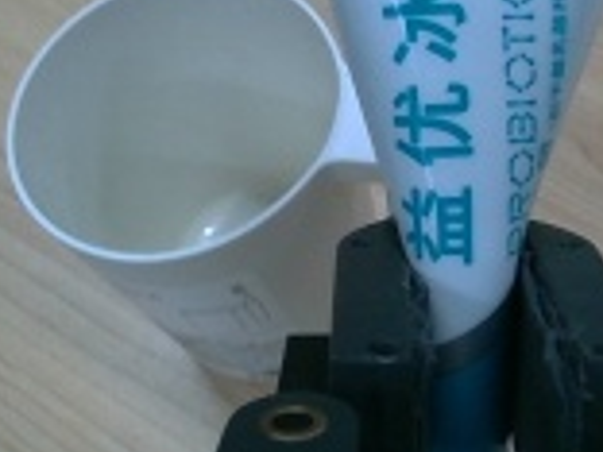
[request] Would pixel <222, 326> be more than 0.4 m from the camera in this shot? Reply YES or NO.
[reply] NO
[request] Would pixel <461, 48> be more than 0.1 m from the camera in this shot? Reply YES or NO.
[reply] NO
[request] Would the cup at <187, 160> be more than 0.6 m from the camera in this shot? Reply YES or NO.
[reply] NO
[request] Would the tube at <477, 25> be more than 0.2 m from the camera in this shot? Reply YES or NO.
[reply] NO
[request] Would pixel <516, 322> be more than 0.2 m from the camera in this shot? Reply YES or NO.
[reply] NO
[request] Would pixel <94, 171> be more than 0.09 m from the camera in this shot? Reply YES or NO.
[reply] YES
